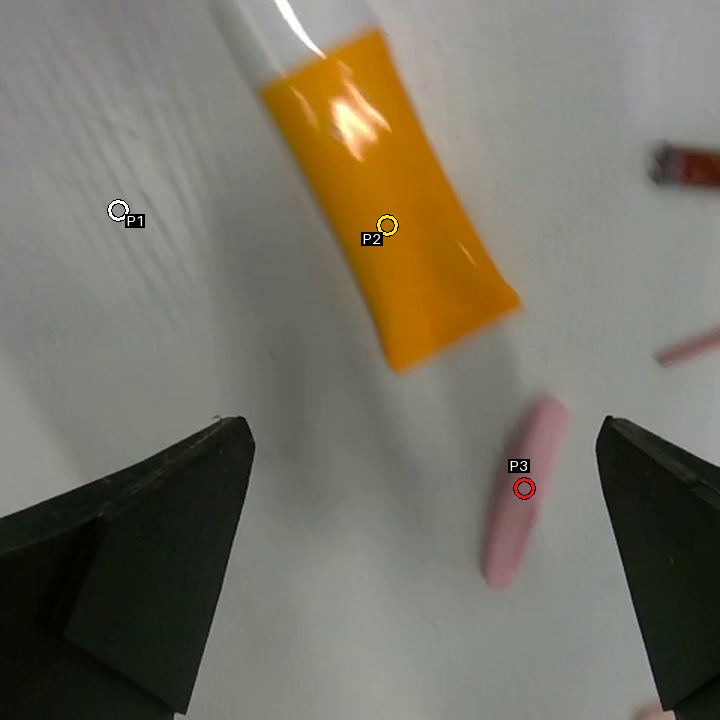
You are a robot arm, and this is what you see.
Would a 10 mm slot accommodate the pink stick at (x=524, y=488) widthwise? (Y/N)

N

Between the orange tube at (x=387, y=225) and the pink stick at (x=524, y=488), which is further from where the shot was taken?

The pink stick is further.

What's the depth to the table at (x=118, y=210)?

The camera is 165 mm from the table at (x=118, y=210).

